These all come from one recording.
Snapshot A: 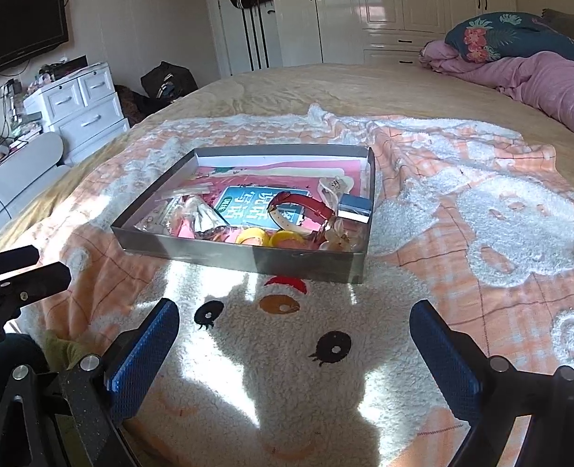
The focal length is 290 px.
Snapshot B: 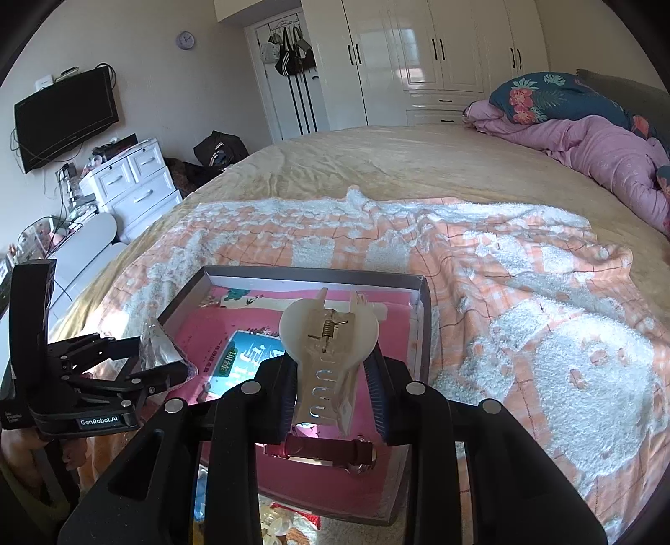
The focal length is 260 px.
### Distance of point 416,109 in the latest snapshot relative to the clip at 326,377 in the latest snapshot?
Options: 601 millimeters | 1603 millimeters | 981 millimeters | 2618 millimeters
2618 millimeters

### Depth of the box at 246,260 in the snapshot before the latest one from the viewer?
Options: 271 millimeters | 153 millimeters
271 millimeters

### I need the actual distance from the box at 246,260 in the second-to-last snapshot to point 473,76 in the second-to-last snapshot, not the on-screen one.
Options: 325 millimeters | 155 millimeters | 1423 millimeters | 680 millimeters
1423 millimeters

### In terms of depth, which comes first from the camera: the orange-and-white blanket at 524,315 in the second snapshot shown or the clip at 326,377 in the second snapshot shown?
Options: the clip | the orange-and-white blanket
the clip

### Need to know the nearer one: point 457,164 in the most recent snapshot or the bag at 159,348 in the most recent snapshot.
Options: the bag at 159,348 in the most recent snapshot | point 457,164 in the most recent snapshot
the bag at 159,348 in the most recent snapshot

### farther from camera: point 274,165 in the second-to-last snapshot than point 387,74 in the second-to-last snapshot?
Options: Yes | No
No

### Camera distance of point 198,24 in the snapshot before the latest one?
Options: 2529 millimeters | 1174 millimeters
2529 millimeters

